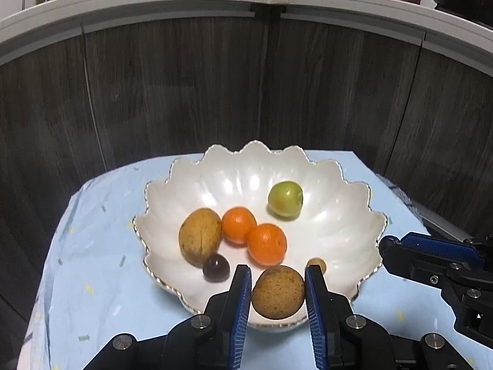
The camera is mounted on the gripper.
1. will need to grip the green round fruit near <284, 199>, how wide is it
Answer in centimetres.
Something like 4.6 cm.
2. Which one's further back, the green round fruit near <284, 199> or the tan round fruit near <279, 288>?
The green round fruit is the more distant one.
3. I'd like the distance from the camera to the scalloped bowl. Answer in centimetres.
Depth: 34.6 cm.
